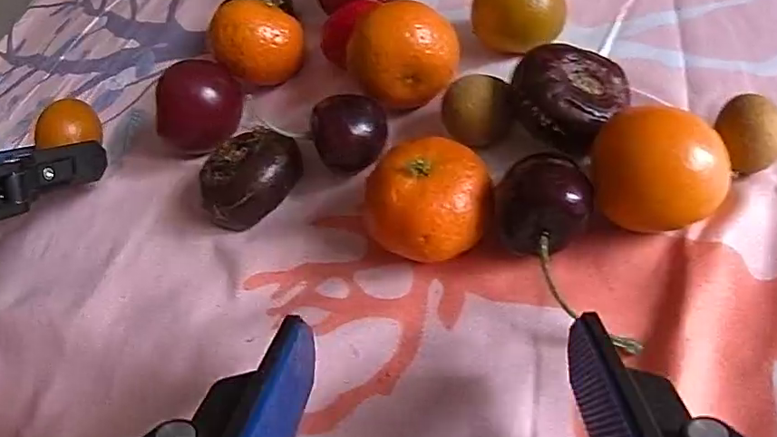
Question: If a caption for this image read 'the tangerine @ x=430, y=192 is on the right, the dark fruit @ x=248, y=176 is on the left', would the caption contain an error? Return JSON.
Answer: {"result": "no"}

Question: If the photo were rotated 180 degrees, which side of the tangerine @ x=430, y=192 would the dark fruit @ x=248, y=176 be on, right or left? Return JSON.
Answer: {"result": "right"}

